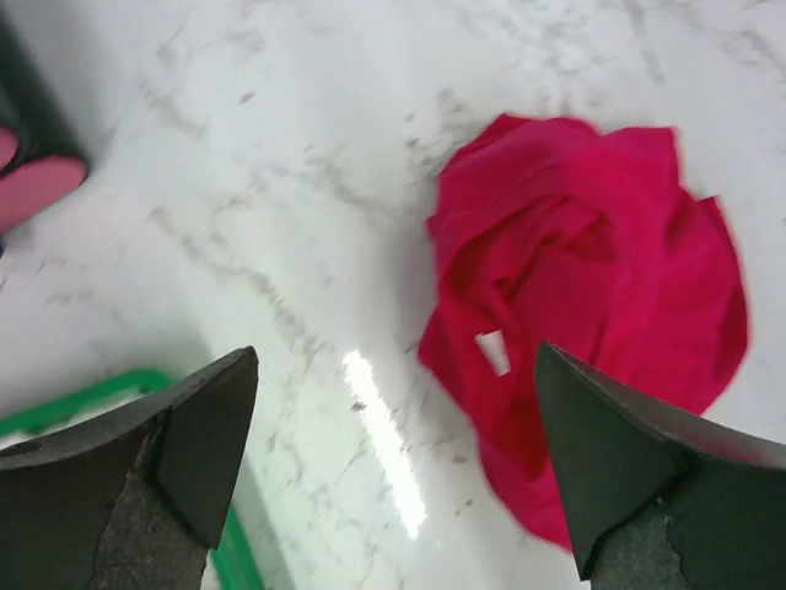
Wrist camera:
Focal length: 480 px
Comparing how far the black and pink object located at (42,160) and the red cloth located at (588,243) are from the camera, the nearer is the red cloth.
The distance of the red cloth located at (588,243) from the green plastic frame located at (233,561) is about 0.31 meters.
